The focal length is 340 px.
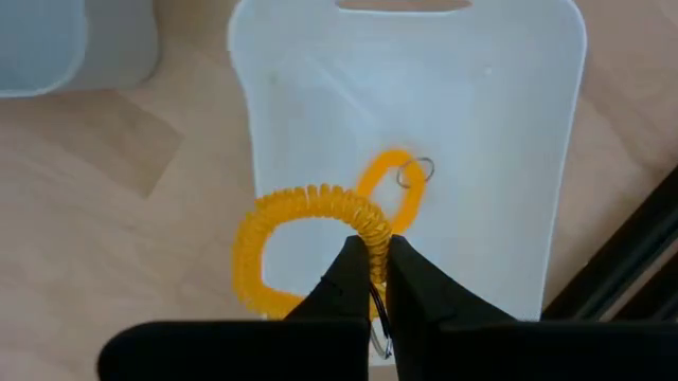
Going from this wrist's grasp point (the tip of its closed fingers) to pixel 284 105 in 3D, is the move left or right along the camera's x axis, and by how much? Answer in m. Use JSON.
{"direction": "left", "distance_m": 0.043}

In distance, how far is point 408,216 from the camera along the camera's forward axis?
0.22m

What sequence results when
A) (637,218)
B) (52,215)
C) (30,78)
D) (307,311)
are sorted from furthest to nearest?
1. (637,218)
2. (52,215)
3. (30,78)
4. (307,311)

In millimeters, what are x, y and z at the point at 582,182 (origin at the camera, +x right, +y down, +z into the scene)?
(166, -6, 232)

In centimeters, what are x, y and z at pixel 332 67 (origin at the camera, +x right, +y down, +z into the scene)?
(-0.5, -7.2, 19.6)

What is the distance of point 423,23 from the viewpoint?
0.638ft

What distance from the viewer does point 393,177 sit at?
0.21 meters

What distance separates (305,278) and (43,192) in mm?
166

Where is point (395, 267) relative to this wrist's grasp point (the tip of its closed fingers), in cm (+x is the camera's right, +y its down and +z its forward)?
(0.3, 0.0, -2.7)

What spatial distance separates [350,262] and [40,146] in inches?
8.26

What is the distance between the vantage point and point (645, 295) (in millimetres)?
248

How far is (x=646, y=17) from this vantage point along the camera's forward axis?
205mm

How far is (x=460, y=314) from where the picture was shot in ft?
0.20

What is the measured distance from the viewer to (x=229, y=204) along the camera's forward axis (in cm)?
21.3

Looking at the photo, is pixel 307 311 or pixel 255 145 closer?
pixel 307 311

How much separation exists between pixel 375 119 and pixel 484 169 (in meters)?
0.08

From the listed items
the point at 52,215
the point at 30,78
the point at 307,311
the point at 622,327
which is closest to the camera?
the point at 622,327

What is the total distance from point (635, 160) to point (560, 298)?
0.360ft

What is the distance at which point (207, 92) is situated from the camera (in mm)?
194

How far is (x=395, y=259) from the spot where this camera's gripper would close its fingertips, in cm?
2.3

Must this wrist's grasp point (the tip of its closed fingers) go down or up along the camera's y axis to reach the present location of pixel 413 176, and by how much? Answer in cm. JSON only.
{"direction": "up", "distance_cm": 2.9}

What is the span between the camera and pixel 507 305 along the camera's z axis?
0.25 metres

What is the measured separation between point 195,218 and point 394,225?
126mm

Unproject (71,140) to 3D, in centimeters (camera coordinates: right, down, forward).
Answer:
(-15.5, -3.0, 19.3)

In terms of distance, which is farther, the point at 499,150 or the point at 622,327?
the point at 499,150

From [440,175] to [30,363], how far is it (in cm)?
30.2

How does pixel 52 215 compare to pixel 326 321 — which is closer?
pixel 326 321
